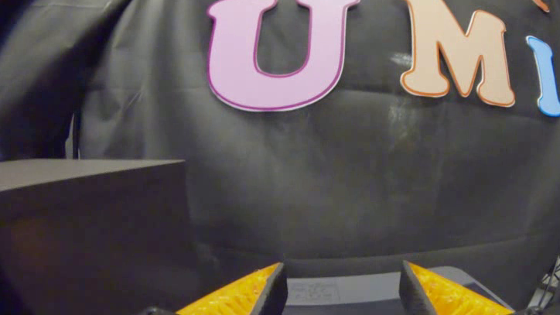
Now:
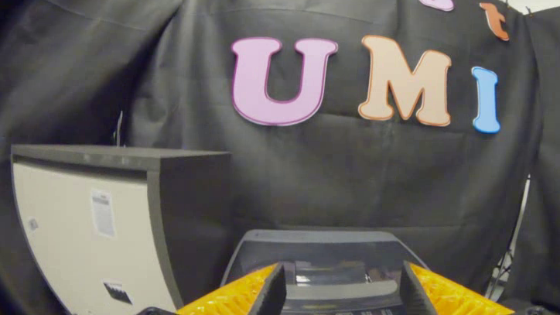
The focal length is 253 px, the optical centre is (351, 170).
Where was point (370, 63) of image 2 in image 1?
[410, 18]
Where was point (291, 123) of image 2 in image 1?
[298, 106]
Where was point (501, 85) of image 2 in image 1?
[556, 60]
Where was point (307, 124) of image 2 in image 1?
[321, 106]
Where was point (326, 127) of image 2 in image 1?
[350, 110]
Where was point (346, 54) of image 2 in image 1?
[373, 7]
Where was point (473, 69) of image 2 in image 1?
[527, 38]
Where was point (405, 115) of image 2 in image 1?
[464, 91]
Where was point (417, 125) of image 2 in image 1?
[478, 106]
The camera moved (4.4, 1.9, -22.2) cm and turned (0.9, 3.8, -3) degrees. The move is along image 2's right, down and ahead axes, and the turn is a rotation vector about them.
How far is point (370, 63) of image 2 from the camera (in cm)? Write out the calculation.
Same point in image 1: (410, 18)
Lens distortion: too large to triangulate
Depth by eye ≈ 61.9 cm
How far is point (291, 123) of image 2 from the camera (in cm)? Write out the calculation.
Same point in image 1: (298, 106)
Lens distortion: too large to triangulate
Depth by eye ≈ 57.7 cm
